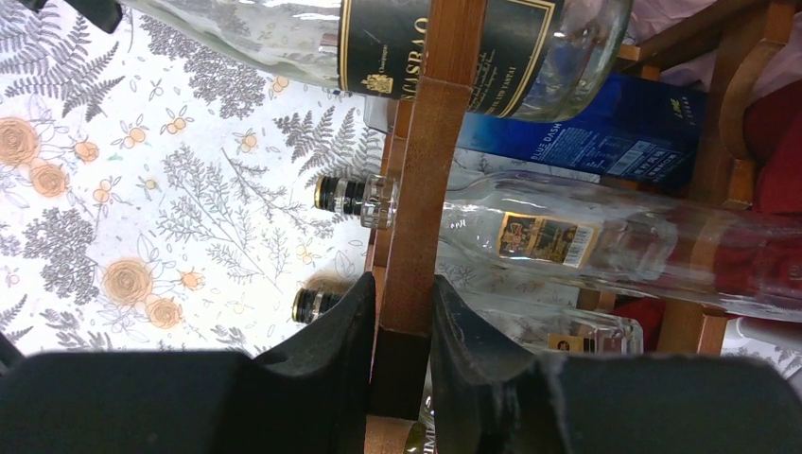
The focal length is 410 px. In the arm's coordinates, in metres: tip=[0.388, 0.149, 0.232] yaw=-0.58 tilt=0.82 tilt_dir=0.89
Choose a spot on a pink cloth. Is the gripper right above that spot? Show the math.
Pink cloth: at (775, 76)
Where the gripper would land: (402, 281)
Gap right in the picture ≈ 0.259 m
Gap up in the picture ≈ 0.111 m
Picture right, in the arm's axes = (cos(yaw), sin(yaw)) = (cos(-0.58), sin(-0.58)) = (0.836, -0.548)
Picture up, in the arm's axes = (-sin(yaw), cos(yaw)) = (0.548, 0.836)
Move = gap right × picture right + gap up × picture up = 0.259 × (0.836, -0.548) + 0.111 × (0.548, 0.836) = (0.277, -0.049) m
Target = tip + move = (0.388, 0.149) + (0.277, -0.049) = (0.665, 0.100) m
Length of the move = √(0.277² + (-0.049)²) = 0.281 m
Lined up (within 0.02 m)? 0.281 ≥ 0.02, so no
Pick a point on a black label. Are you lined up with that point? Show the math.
Black label: at (382, 24)
Where the gripper would land: (402, 281)
Gap right in the picture ≈ -0.005 m
Gap up in the picture ≈ 0.099 m
Picture right, in the arm's axes = (cos(yaw), sin(yaw)) = (cos(-0.58), sin(-0.58)) = (0.836, -0.548)
Picture up, in the arm's axes = (-sin(yaw), cos(yaw)) = (0.548, 0.836)
Move = gap right × picture right + gap up × picture up = -0.005 × (0.836, -0.548) + 0.099 × (0.548, 0.836) = (0.050, 0.086) m
Target = tip + move = (0.388, 0.149) + (0.050, 0.086) = (0.438, 0.235) m
Length of the move = √(0.050² + 0.086²) = 0.099 m
Lined up (within 0.02 m)? 0.099 ≥ 0.02, so no
